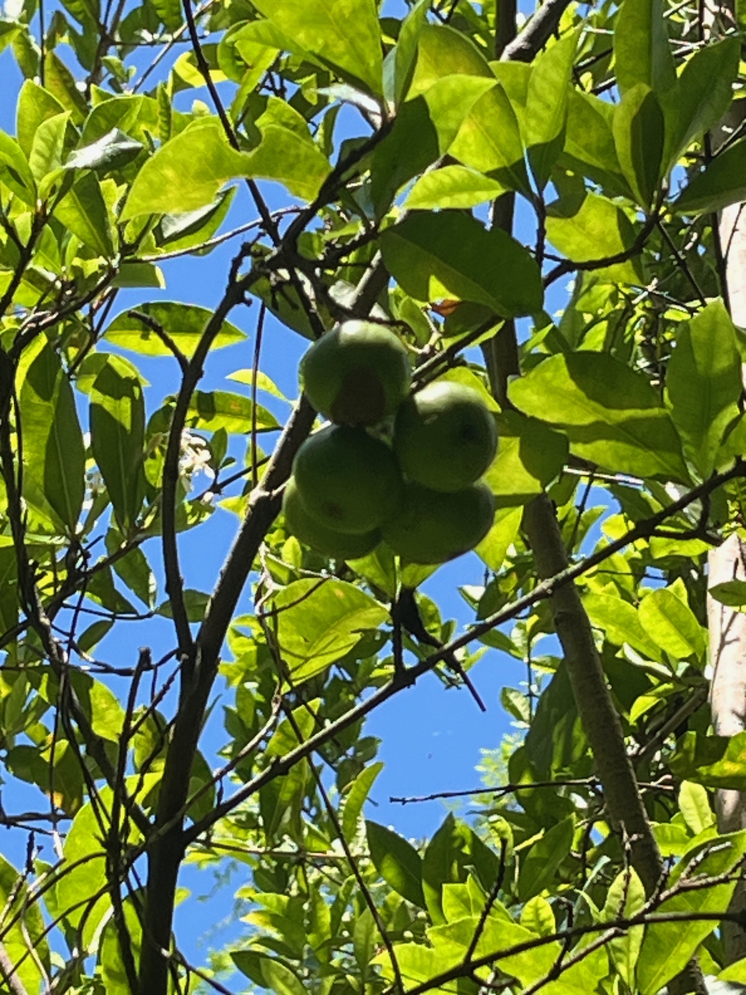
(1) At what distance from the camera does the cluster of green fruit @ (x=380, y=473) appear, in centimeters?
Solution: 84.4
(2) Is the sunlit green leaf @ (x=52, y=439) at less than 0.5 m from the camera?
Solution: Nope.
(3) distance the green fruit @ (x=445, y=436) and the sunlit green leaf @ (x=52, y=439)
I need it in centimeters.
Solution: 32.9
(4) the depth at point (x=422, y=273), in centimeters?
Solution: 81.9
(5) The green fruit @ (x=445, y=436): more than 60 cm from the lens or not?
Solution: Yep.
